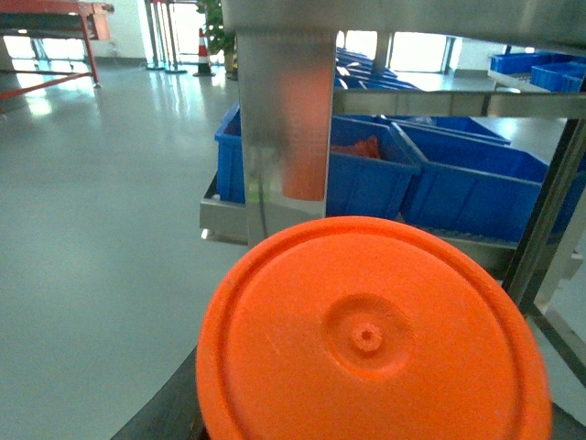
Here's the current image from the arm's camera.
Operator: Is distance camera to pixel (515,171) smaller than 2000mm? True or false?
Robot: true
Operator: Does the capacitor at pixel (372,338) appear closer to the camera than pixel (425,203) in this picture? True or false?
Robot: true
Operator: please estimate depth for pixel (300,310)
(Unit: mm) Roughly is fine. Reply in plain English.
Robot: It's 68mm away.
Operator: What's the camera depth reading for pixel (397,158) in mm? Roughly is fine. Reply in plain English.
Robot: It's 999mm away.
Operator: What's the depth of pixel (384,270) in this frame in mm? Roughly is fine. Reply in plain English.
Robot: Approximately 68mm.
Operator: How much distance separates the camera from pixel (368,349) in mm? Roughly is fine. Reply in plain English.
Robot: 67mm from the camera.
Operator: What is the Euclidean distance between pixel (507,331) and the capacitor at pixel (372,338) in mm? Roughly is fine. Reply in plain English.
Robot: The distance is about 23mm.
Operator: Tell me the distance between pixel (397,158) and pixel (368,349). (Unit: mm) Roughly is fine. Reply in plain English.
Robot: It comes to 989mm.
